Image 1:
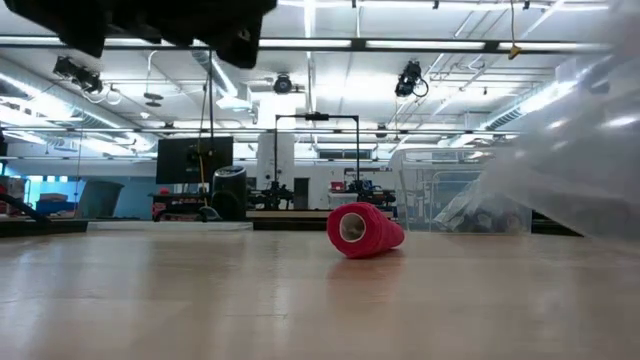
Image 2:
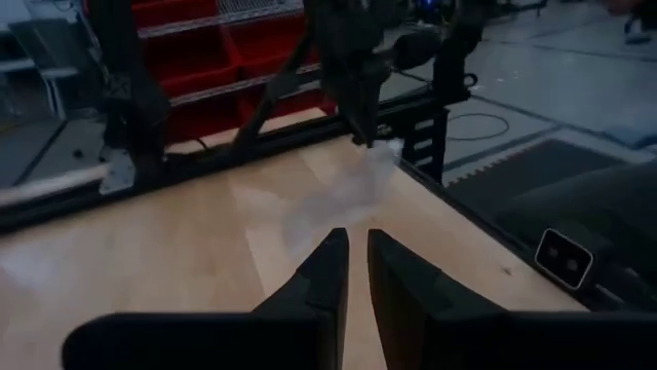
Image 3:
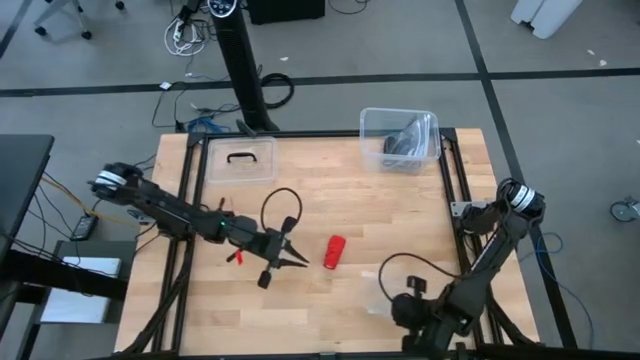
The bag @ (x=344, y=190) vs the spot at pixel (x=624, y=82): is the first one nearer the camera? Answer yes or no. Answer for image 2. yes
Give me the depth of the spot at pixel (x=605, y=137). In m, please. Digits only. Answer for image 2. 2.01
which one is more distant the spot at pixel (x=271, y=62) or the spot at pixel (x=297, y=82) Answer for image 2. spot at pixel (x=271, y=62)
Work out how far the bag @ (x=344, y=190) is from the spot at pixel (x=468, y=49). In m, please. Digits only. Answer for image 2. 0.41
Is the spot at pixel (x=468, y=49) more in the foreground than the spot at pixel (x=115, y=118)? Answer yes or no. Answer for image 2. no
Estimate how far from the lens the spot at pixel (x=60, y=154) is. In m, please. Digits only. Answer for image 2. 2.95
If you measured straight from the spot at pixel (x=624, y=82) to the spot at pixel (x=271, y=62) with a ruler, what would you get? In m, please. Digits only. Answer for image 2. 2.90
